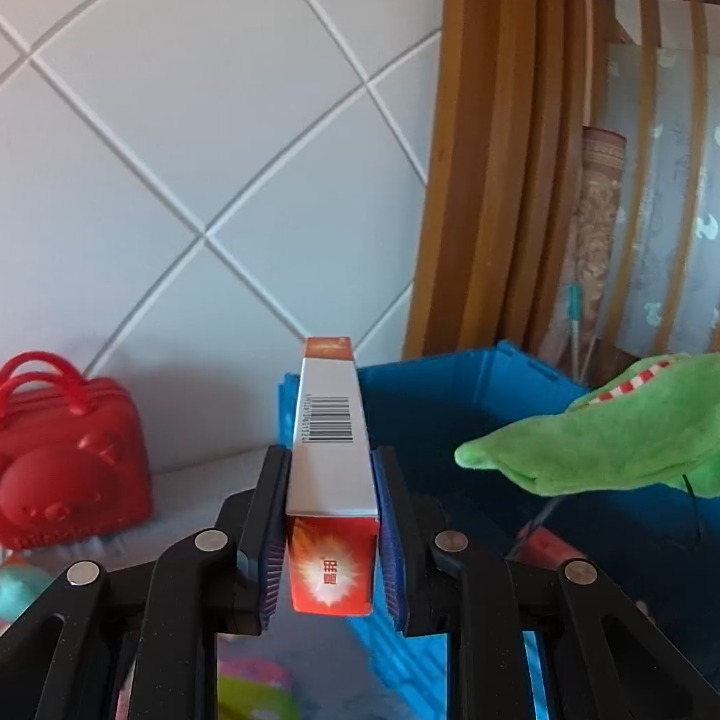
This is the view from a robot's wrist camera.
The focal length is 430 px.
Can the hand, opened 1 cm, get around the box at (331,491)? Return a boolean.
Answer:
False
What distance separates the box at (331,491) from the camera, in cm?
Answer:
Approximately 10.4 cm
